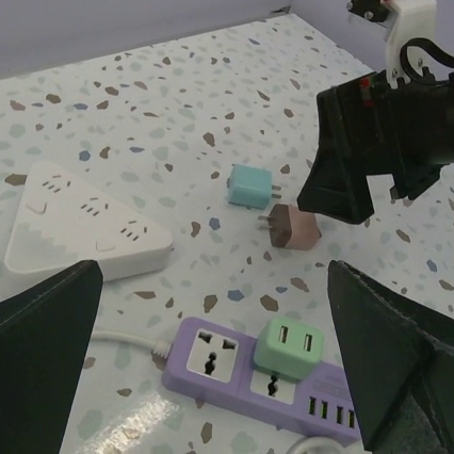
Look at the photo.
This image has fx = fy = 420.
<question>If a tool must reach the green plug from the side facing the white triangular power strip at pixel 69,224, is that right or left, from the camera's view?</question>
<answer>Left.</answer>
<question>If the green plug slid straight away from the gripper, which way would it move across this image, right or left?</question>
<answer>Right.</answer>
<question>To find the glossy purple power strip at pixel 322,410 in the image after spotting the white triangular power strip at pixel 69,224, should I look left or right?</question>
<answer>Right.</answer>
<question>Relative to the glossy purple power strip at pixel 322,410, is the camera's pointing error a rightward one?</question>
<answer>No.</answer>
